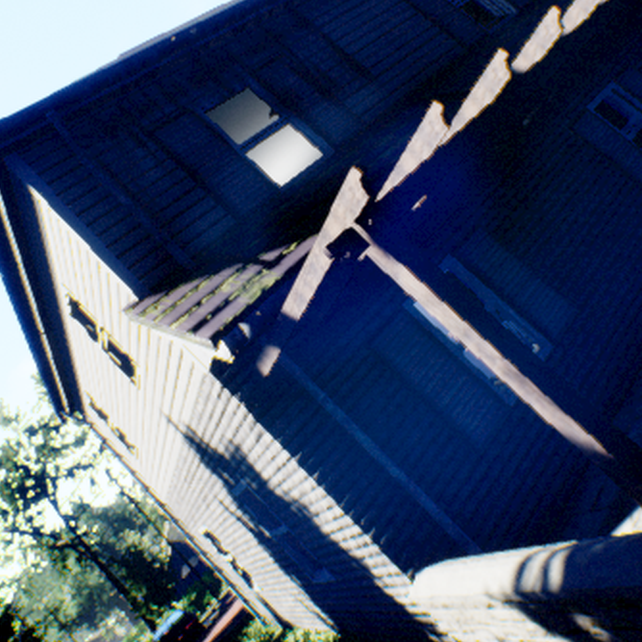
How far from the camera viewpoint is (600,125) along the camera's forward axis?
9130 millimetres

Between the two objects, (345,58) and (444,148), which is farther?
(345,58)

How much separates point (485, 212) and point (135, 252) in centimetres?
441

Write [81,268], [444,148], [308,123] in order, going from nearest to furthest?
1. [444,148]
2. [81,268]
3. [308,123]

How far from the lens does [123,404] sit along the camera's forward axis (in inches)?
422

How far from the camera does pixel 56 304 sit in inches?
373

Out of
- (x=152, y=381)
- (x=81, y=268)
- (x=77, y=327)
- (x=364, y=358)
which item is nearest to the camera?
(x=364, y=358)

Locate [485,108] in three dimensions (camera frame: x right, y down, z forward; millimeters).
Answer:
(1151, -1494, 4129)

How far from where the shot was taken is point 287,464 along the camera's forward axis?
6368 millimetres

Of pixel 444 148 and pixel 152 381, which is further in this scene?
pixel 152 381

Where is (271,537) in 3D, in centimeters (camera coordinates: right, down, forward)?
(-67, 285, 898)

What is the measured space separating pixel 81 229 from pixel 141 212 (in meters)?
0.63

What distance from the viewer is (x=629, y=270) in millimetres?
8144

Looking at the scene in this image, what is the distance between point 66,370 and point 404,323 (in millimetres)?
8652

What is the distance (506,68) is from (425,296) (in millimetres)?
1793

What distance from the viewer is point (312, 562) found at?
8.86m

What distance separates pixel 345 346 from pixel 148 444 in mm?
6087

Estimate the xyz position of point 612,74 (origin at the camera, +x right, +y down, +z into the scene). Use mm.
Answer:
(4888, -4152, 9801)

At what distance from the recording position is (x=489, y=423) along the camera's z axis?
6742 mm

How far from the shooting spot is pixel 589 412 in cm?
333

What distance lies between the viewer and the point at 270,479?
718 centimetres

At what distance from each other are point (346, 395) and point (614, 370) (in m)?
3.33

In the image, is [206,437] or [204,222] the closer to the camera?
[204,222]
